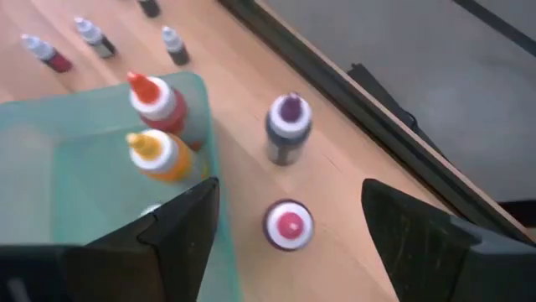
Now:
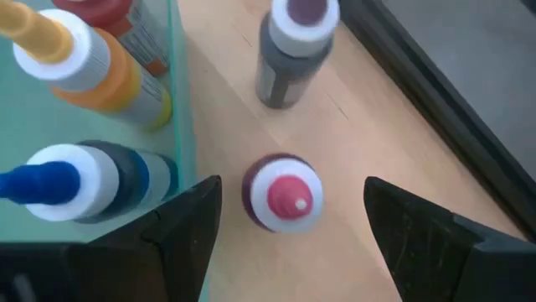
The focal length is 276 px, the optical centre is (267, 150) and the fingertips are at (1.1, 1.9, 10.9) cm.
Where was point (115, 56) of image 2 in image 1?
[180, 148]
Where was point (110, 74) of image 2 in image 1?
[177, 159]
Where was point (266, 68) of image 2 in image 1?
[272, 143]
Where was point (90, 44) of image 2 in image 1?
[169, 146]
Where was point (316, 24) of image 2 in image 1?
[297, 121]
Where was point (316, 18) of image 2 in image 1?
[297, 117]
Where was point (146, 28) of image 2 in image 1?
[192, 123]
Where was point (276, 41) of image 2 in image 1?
[275, 130]
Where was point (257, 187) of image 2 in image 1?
[273, 222]
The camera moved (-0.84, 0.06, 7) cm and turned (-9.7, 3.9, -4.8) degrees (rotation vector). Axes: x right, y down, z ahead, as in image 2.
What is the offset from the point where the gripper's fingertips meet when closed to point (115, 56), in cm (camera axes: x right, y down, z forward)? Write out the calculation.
Same point in image 1: (180, 148)
Lens distortion: small
Without the rotation = (180, 148) rotated by (9.7, -3.9, 4.8) degrees = (160, 92)
Parallax in x = 160 − 115 = 45 px
Pixels from centre = 160 − 267 = -107 px
Depth = (focal length × move right − pixels from centre × move ahead) / parallax = (276 × (-0.84) − (-107) × 7) / 45 = (-231.84 − (-749)) / 45 = 517.16 / 45 = 11.5 cm
Right of the camera = (x − centre x) × depth / focal length = (115 − 267) × 11.5 / 276 = -6.3 cm
Down from the camera = (y − centre y) × depth / focal length = (56 − 150) × 11.5 / 276 = -3.9 cm
From the fingertips = (right, down, depth) − fingertips = (-6.3, -3.9, 11.5) − (1.1, 1.9, 10.9) = (-7.4, -5.8, 0.6) cm
Would closing now pinch that exact spot? no
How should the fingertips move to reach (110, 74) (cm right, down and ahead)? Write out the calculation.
Same point in image 1: (177, 159)
Lens distortion: small
Without the rotation = (177, 159) rotated by (9.7, -3.9, 4.8) degrees = (156, 103)
Parallax in x = 156 − 110 = 46 px
Pixels from centre = 156 − 267 = -111 px
Depth = (focal length × move right − pixels from centre × move ahead) / parallax = (276 × (-0.84) − (-111) × 7) / 46 = (-231.84 − (-777)) / 46 = 545.16 / 46 = 11.9 cm
Right of the camera = (x − centre x) × depth / focal length = (110 − 267) × 11.9 / 276 = -6.8 cm
Down from the camera = (y − centre y) × depth / focal length = (74 − 150) × 11.9 / 276 = -3.3 cm
From the fingertips = (right, down, depth) − fingertips = (-6.8, -3.3, 11.9) − (1.1, 1.9, 10.9) = (-7.9, -5.2, 1.0) cm
Would closing now pinch that exact spot? no
